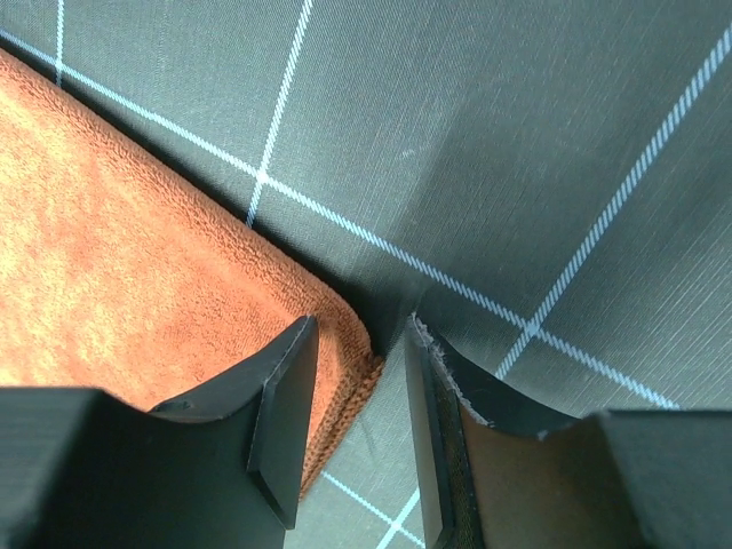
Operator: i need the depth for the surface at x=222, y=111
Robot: 15.9 centimeters
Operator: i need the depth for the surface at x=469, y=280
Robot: 14.0 centimeters
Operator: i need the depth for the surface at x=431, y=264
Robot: 14.4 centimeters
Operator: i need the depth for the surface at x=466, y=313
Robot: 14.4 centimeters
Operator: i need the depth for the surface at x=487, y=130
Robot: 12.4 centimeters
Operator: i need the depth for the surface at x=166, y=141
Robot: 17.4 centimeters
